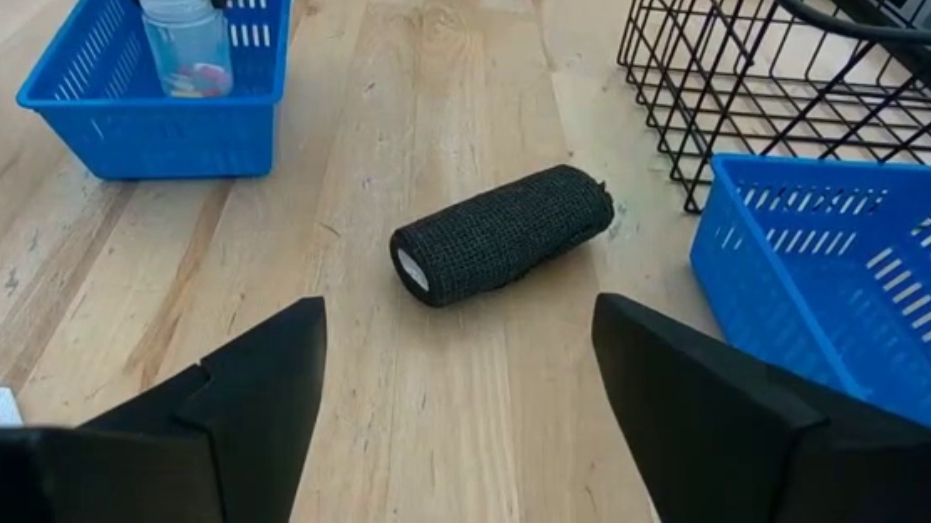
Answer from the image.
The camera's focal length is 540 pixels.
Should a gripper that must stay clear of the bottle @ (186, 25) avoid moving right from the black roll, as seen by the camera?
a) yes b) no
b

If this shot were printed on clear film and looked at from the back, would the black roll appear on the right or left of the bottle @ (186, 25)?
a) left b) right
a

If a gradient fades the image to black at its bottom edge, which of the bottle @ (186, 25) or the black roll would be dimmed more?
a) the bottle b) the black roll
b

